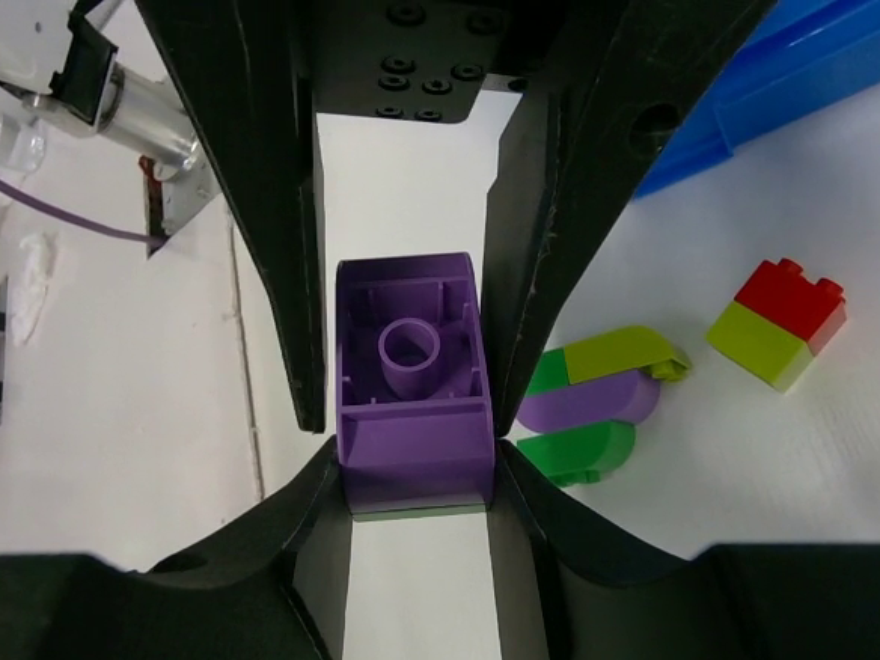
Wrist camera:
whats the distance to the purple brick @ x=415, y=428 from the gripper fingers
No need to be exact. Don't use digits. Twenty-six millimetres.
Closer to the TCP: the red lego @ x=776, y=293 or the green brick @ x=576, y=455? The green brick.
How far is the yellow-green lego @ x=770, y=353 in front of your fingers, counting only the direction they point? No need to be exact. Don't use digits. Sixty-nine millimetres.
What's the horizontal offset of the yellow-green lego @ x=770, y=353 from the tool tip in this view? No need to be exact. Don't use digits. Right one hundred thirty-three millimetres.
